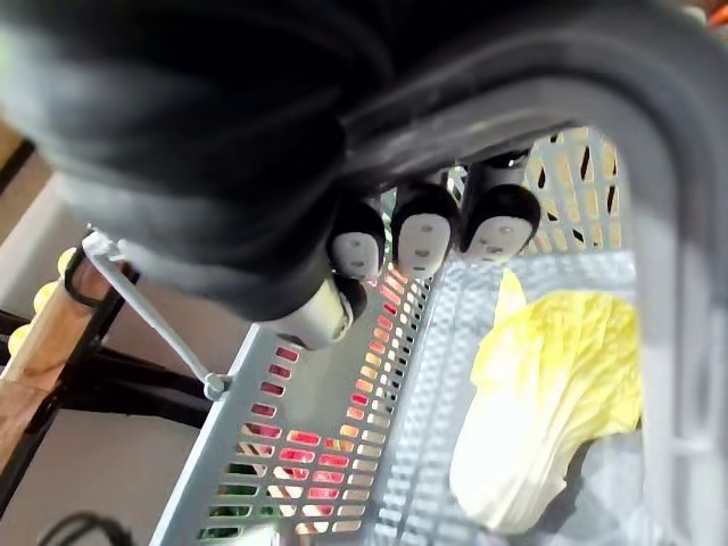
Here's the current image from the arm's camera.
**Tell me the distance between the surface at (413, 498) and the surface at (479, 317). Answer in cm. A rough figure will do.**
~16 cm

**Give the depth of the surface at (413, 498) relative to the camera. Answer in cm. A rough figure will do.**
~27 cm

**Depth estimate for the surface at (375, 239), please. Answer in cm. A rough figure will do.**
~9 cm

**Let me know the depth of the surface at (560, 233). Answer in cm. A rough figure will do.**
~28 cm

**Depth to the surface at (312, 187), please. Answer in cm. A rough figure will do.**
~6 cm

